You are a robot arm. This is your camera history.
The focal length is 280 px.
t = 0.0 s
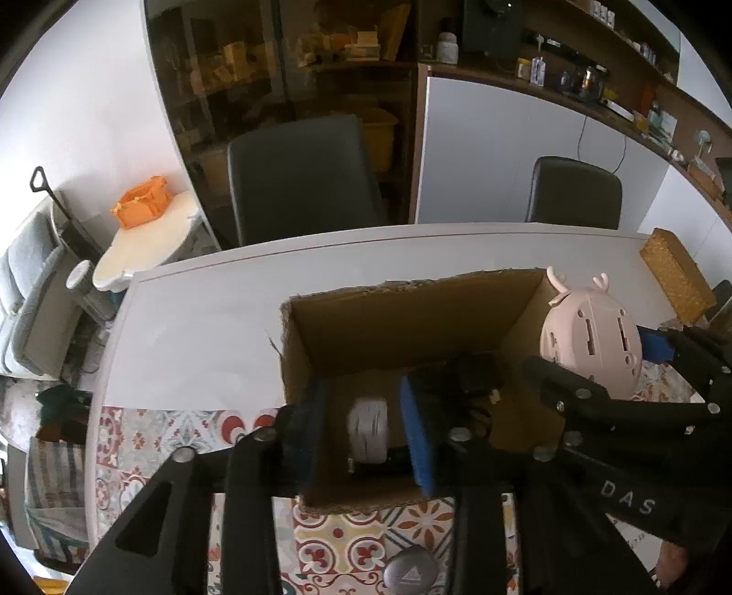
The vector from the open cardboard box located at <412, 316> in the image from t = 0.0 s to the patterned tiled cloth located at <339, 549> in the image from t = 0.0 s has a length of 245 millimetres.
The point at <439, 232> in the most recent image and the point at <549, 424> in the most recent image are 361 millimetres apart.
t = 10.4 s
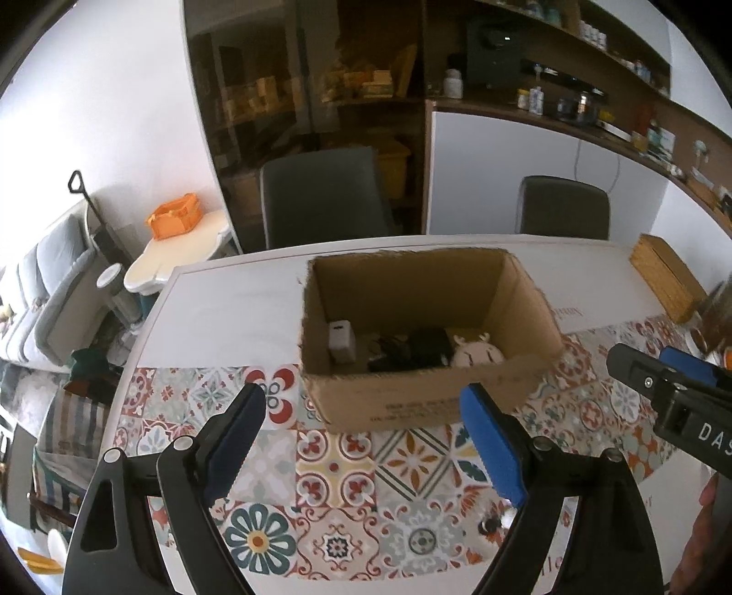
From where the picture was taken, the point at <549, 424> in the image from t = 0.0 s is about 207 millimetres away.
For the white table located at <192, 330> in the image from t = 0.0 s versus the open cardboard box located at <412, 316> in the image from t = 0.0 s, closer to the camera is the open cardboard box.
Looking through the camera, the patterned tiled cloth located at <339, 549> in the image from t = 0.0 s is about 206 millimetres away.
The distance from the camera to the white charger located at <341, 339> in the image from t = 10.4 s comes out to 341 millimetres.
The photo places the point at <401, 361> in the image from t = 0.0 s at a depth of 297 millimetres.
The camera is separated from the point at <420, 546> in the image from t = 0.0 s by 194 millimetres.
